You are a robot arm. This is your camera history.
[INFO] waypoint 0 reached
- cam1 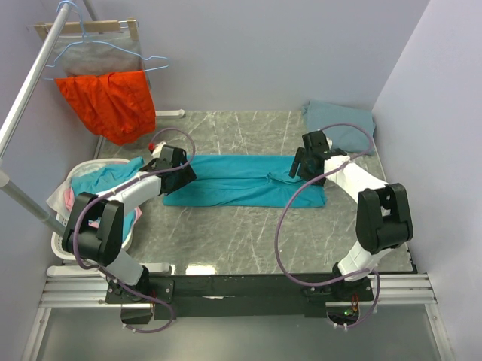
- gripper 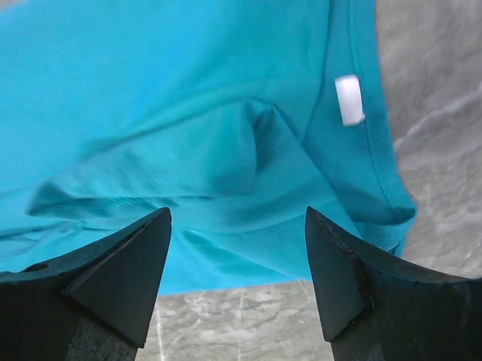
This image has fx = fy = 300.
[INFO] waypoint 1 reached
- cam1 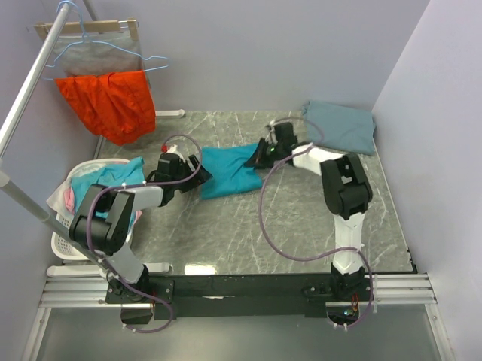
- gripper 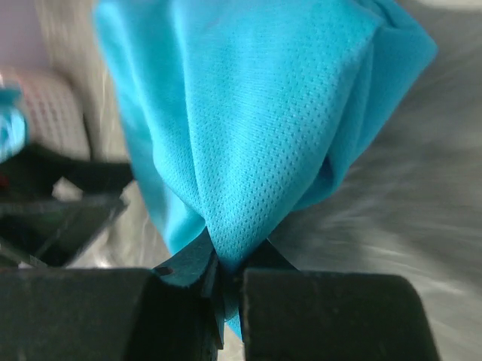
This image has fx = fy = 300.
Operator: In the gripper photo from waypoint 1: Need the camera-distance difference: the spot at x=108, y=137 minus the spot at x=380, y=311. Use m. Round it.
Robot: 0.36 m
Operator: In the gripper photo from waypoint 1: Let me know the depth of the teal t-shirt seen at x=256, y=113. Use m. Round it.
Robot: 0.10 m
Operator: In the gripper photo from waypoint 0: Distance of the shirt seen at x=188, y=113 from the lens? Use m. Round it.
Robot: 0.19 m
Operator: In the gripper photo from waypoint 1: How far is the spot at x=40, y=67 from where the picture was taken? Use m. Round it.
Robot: 0.54 m
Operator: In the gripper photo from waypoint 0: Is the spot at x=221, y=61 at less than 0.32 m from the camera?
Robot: Yes
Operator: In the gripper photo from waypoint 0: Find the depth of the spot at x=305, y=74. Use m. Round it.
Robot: 0.17 m
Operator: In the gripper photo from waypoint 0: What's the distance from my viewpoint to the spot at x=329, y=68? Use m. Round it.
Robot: 0.17 m
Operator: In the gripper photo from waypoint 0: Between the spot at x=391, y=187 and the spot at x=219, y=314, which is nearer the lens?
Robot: The spot at x=391, y=187
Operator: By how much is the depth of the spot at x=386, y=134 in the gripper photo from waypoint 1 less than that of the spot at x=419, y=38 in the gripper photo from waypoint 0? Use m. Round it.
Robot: 0.03 m
